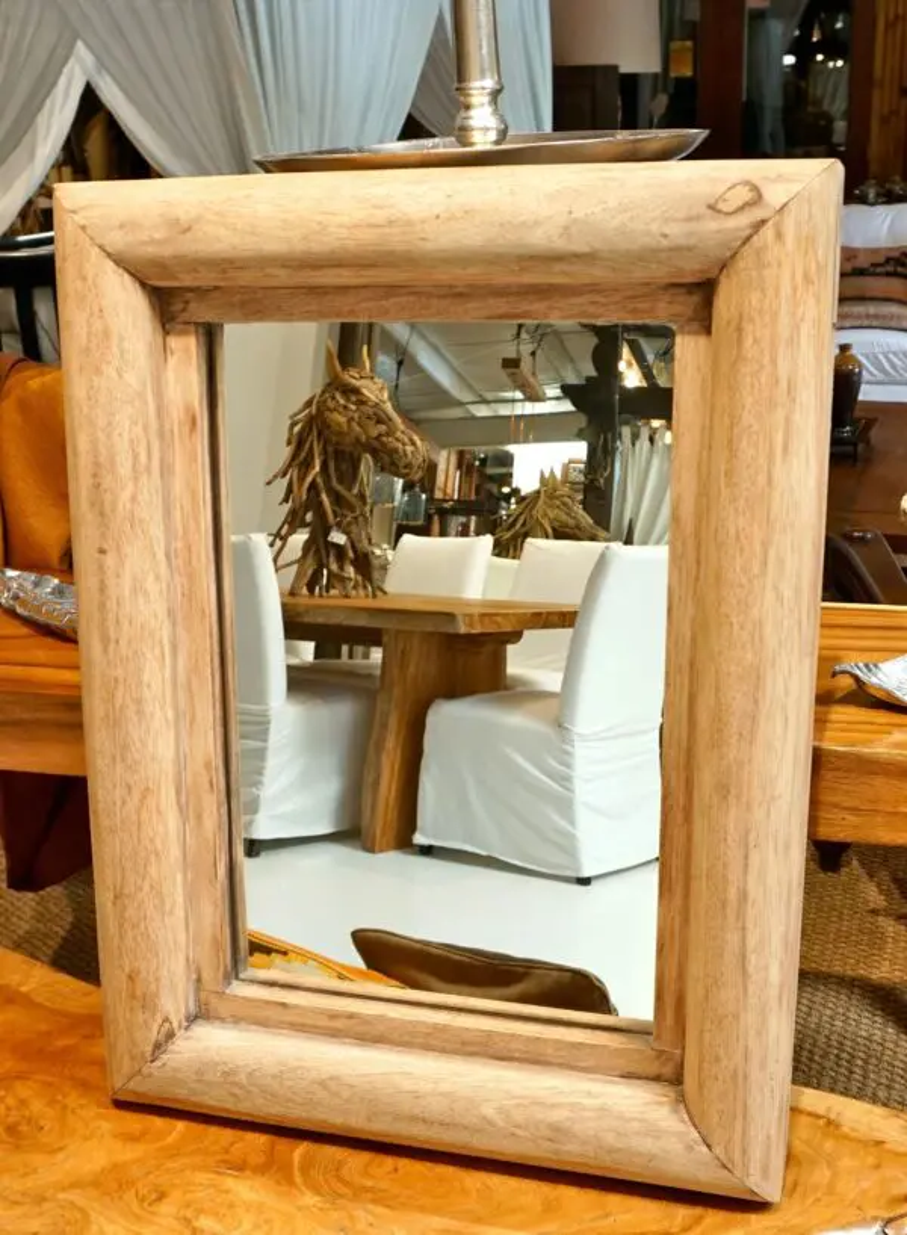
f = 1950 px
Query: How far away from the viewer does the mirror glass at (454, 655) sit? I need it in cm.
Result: 197.2 centimeters
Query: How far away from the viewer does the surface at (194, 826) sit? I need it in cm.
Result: 192.2 centimeters
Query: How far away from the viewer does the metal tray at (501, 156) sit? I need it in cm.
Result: 174.9 centimeters
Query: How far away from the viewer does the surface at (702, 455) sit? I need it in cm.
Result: 172.7 centimeters
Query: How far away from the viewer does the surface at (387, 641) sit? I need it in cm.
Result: 198.9 centimeters
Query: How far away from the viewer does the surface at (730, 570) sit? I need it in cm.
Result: 169.3 centimeters
